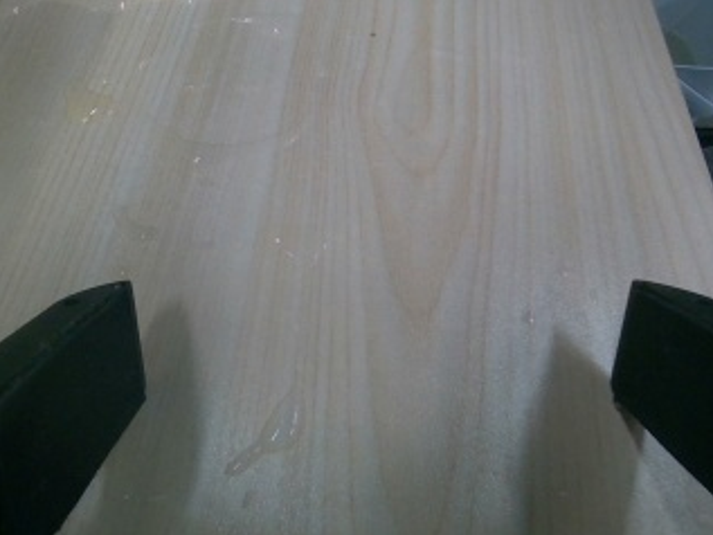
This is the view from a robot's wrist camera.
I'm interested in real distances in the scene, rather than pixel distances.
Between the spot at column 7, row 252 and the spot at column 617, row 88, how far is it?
approx 16.5 centimetres
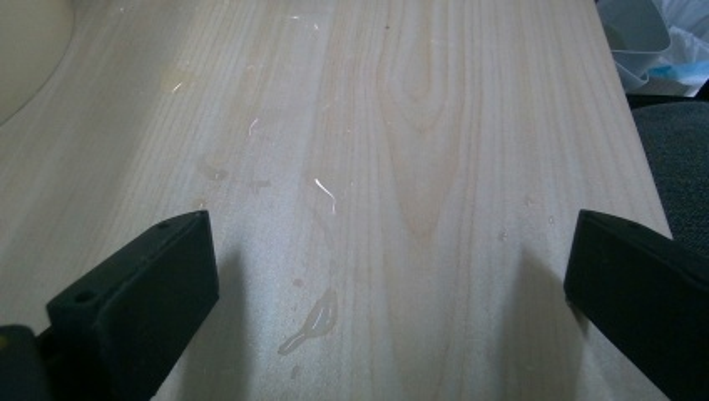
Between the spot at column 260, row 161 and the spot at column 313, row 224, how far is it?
approx 2.9 centimetres
